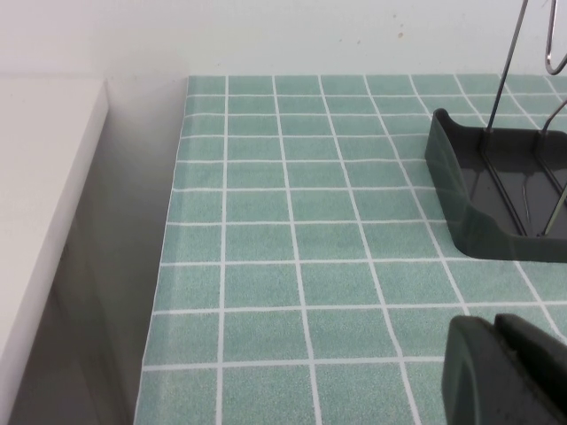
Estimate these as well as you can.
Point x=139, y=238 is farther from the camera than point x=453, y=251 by 30.7 centimeters.
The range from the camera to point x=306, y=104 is 52.0 centimeters.
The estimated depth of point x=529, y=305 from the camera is 33.5 centimeters.
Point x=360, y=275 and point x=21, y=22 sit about 40.2 centimeters from each other.
